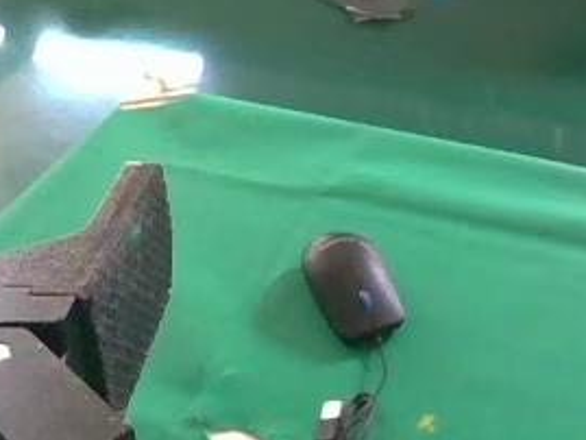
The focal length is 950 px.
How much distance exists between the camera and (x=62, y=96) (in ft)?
8.262

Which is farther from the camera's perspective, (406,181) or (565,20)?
(565,20)

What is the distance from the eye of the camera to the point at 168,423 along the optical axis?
654 mm

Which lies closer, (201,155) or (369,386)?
(369,386)

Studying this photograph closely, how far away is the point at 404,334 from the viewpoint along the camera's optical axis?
70.5 cm

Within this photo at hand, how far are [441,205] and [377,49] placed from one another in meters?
1.900

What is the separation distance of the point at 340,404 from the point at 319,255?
0.414 feet

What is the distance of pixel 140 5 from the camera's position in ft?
9.530

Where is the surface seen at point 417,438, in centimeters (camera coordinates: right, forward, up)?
(8.3, 63.0, -14.3)

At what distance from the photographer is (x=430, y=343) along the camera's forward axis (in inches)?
27.46

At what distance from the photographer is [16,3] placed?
9.630ft

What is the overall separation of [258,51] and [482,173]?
1872 mm

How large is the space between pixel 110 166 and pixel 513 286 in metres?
0.401

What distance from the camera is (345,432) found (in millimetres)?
633

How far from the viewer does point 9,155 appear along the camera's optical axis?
232.1cm

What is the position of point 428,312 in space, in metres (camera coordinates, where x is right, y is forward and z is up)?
(0.104, 0.722, -0.070)

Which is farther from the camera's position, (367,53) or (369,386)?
(367,53)

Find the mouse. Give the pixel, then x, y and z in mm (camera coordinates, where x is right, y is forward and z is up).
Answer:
[356, 284], at (49, 710, -47)
